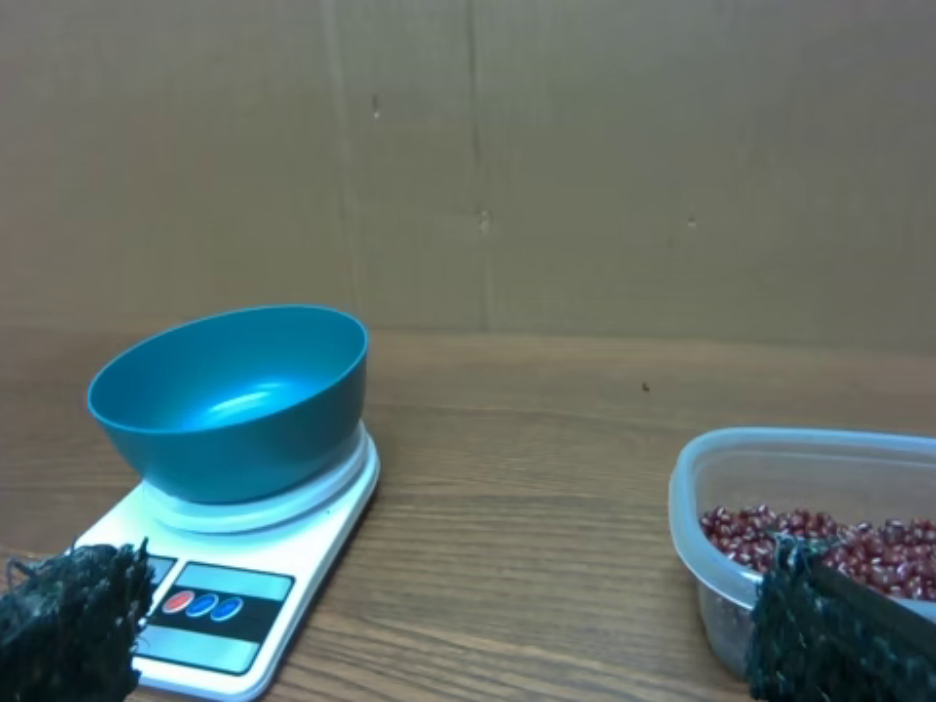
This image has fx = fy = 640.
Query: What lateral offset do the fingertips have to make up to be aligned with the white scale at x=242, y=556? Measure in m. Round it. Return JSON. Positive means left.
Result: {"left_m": 0.12}
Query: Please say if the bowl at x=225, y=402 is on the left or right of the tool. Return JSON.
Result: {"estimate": "left"}
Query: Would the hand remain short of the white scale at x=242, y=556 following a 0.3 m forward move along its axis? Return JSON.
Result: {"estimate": false}
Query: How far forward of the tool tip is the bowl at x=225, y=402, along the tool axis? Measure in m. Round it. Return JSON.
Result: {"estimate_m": 0.32}
